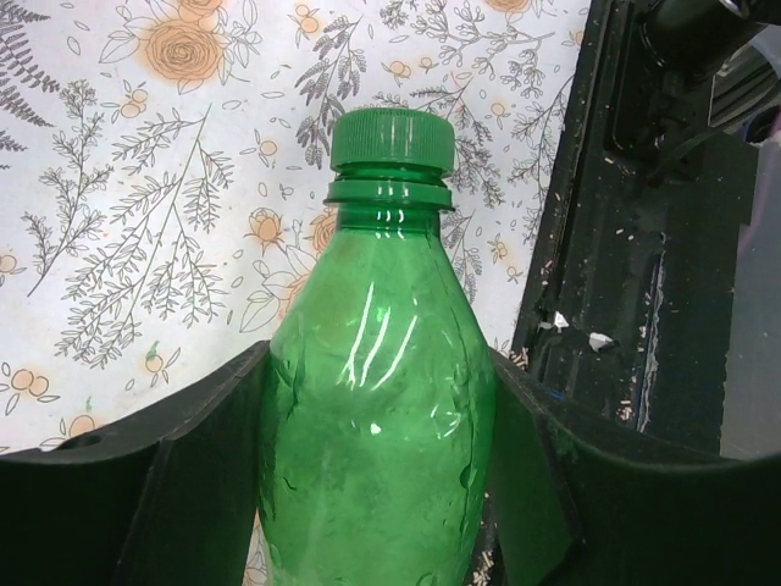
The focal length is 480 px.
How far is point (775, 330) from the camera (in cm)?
31.1
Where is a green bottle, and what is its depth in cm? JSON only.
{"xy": [381, 390], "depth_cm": 9.8}
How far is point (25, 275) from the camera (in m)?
0.233
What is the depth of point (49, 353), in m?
0.228
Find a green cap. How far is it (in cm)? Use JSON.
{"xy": [370, 134], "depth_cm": 10.6}
